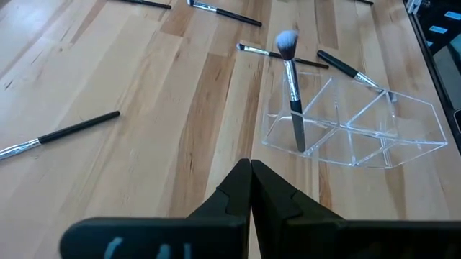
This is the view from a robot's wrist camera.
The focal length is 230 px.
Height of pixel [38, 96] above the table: 0.000 meters.
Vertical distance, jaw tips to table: 0.154 meters.
